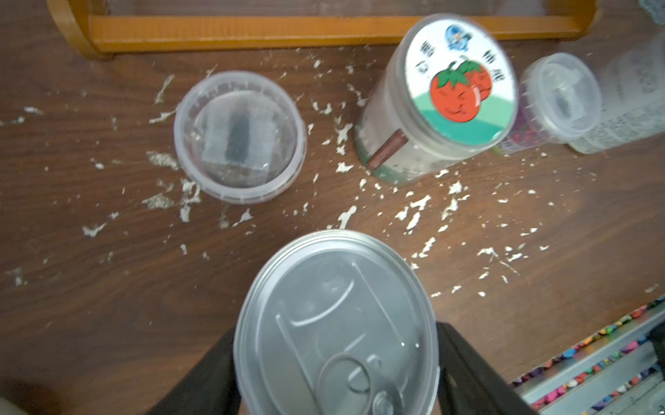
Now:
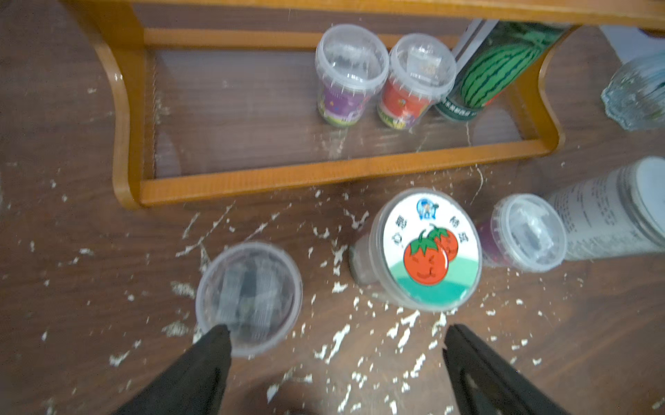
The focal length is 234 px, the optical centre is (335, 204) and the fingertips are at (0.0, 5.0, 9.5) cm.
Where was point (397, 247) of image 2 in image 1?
[422, 76]
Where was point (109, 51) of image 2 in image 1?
out of view
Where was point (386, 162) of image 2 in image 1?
[398, 23]
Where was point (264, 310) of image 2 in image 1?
[261, 151]
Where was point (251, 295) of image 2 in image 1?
[243, 137]
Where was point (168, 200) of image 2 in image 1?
[129, 43]
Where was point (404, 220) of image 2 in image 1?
[430, 47]
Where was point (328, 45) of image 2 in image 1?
out of view
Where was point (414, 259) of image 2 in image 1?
[441, 93]
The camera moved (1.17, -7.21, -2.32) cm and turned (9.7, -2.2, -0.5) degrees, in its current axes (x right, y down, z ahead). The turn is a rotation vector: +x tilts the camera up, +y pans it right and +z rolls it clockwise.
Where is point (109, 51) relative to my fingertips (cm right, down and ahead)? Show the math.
In image 1: out of view, so can't triangulate
Estimated depth ≈ 18.5 cm
Right of the camera ≈ -17.9 cm
Down from the camera ≈ -11.4 cm
Offset = (right, down, depth) - fingertips = (-17.9, -11.4, 18.5) - (0.0, 5.0, 9.5) = (-17.9, -16.4, 9.0) cm
Between the fingers? no
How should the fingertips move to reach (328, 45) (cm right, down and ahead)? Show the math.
In image 1: out of view, so can't triangulate
Estimated depth ≈ 21.2 cm
Right of the camera ≈ -0.6 cm
Down from the camera ≈ -13.6 cm
Offset = (right, down, depth) - fingertips = (-0.6, -13.6, 21.2) - (0.0, 5.0, 9.5) = (-0.6, -18.6, 11.7) cm
Between the fingers? no
